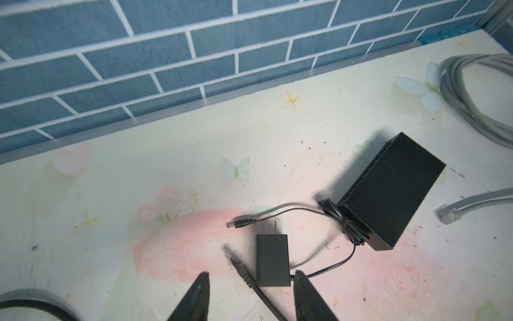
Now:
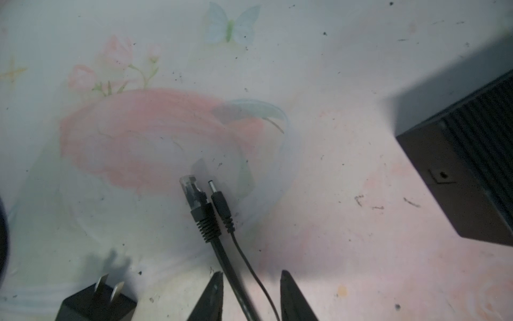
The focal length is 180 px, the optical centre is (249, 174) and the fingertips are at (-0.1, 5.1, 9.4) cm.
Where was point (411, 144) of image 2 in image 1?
[339, 211]
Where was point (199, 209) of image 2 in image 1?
[241, 268]
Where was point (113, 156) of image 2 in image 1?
[178, 261]
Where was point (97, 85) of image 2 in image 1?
[158, 217]
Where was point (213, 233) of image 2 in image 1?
[252, 281]
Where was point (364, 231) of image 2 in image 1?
[335, 263]
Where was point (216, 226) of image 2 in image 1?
[253, 277]
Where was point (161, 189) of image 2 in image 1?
[216, 274]
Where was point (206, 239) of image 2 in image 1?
[250, 285]
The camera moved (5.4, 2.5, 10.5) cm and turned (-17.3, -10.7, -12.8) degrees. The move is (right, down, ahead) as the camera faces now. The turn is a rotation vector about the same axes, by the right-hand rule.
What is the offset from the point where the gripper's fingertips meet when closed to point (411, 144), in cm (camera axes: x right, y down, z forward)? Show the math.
In image 1: (339, 211)
Lens distortion: small, but non-square pixels can throw off triangulation
Depth by eye ~ 10.9 cm
Right of the camera = (x - centre x) * depth / focal length = (411 - 249) * 10.9 / 180 = 9.8 cm
Down from the camera = (y - centre y) * depth / focal length = (144 - 174) * 10.9 / 180 = -1.8 cm
Offset = (right, down, depth) - fingertips = (9.8, -1.8, 10.9) - (-0.1, 5.1, 9.4) = (9.9, -6.9, 1.5) cm
Between the fingers? no
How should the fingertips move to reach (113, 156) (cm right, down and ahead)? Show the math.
In image 1: (178, 261)
Lens distortion: small
Without the rotation = (178, 261) rotated by (17.3, 10.7, 12.8) degrees = (209, 187)
Shift in x = 209 - 113 = 96 px
Pixels from centre = 209 - 249 = -40 px
Depth = (focal length * move right - pixels from centre * move ahead) / shift = (180 * 5.4 - (-40) * 10.5) / 96 = (972 - (-420)) / 96 = 1392 / 96 = 14.5 cm
Right of the camera = (x - centre x) * depth / focal length = (113 - 249) * 14.5 / 180 = -11.0 cm
Down from the camera = (y - centre y) * depth / focal length = (156 - 174) * 14.5 / 180 = -1.4 cm
Offset = (right, down, depth) - fingertips = (-11.0, -1.4, 14.5) - (-0.1, 5.1, 9.4) = (-10.9, -6.5, 5.1) cm
Between the fingers? no
